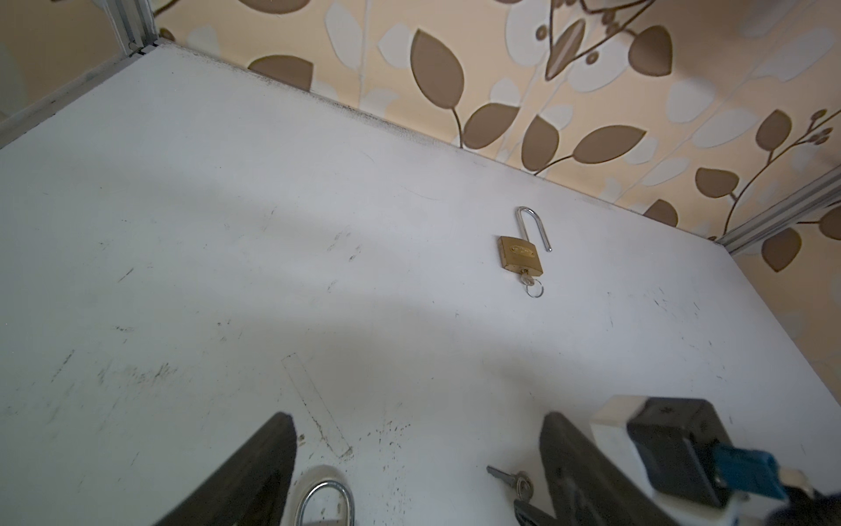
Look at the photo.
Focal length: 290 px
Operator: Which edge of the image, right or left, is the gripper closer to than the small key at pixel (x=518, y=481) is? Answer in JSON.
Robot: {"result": "left"}
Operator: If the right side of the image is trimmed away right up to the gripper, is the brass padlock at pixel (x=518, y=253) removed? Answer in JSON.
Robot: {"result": "yes"}
